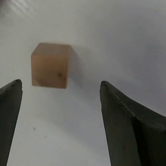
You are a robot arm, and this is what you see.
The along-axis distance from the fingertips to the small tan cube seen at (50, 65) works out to 0.7 in.
